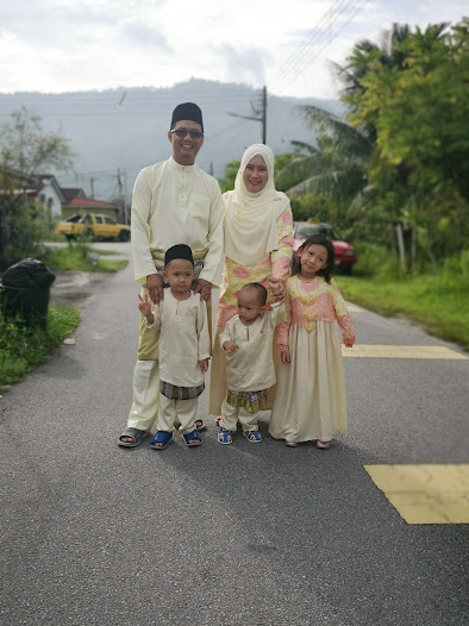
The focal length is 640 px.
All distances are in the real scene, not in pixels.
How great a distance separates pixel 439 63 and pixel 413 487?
10505mm

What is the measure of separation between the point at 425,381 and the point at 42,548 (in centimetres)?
442

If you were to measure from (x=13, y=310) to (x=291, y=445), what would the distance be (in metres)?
4.43

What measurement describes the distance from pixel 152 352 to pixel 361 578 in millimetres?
2152

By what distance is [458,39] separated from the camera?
11.7 m

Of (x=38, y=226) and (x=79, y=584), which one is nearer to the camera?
(x=79, y=584)

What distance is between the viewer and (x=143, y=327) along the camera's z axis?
4.41 metres

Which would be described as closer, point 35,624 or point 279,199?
point 35,624

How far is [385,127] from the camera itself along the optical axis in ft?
43.0

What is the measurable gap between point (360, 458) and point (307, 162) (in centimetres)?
2001

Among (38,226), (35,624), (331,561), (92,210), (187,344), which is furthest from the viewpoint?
(92,210)

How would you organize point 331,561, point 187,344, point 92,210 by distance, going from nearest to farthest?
1. point 331,561
2. point 187,344
3. point 92,210

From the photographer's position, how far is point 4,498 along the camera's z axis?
3546mm

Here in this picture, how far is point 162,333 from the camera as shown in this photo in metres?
4.34

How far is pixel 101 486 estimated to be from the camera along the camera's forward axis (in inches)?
146

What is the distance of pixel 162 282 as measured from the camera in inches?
170

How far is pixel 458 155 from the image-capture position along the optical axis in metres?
11.5

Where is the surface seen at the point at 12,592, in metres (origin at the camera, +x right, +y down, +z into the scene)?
(-0.93, 1.17, 2.66)

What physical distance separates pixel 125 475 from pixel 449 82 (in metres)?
10.5

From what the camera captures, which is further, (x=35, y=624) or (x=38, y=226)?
(x=38, y=226)

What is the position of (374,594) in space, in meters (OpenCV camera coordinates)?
(0.60, 1.21, 2.71)

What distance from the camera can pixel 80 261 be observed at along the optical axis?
2053 cm

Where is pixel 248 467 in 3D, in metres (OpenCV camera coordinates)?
(0.09, 0.98, 4.06)
